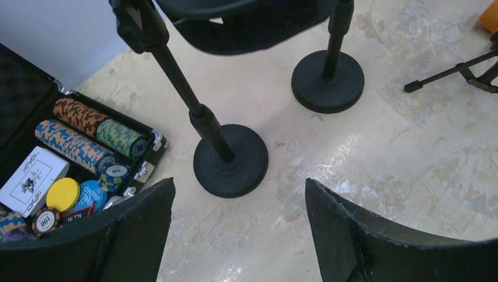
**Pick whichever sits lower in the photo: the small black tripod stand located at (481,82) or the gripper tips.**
The gripper tips

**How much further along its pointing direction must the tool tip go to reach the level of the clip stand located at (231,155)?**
5.4 in

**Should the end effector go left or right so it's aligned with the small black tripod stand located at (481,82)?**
Right

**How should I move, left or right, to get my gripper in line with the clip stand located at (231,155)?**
Left

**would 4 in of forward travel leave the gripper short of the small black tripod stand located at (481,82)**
Yes

